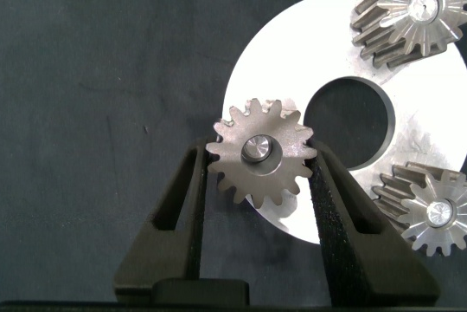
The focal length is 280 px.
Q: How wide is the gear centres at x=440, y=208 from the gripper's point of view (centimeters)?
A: I'd put it at 1.1 centimeters.
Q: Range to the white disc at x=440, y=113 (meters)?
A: Maybe 0.152 meters.
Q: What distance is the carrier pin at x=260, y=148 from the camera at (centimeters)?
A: That's 12.4 centimeters.
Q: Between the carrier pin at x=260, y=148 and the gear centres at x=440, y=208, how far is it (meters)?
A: Roughly 0.089 meters in a straight line.
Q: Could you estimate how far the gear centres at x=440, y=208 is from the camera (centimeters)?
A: Around 12.9 centimeters.
